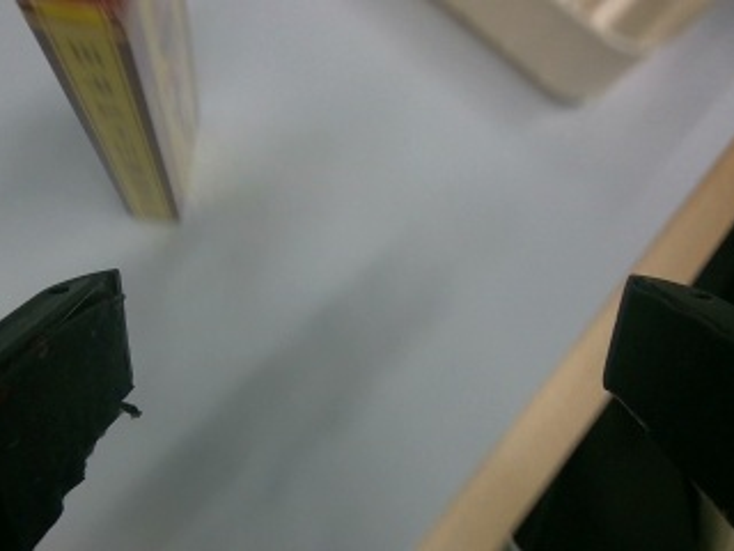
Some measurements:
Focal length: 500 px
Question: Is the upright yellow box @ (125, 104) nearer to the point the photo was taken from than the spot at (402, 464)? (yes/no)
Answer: yes

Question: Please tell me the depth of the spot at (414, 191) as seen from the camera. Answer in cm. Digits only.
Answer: 24.8

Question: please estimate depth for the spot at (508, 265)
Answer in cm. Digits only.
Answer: 24.7

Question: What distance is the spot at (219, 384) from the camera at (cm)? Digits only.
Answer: 20.3

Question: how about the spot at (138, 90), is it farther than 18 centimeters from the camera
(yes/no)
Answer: no

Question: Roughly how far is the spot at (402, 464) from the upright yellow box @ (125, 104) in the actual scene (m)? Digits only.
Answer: 0.170

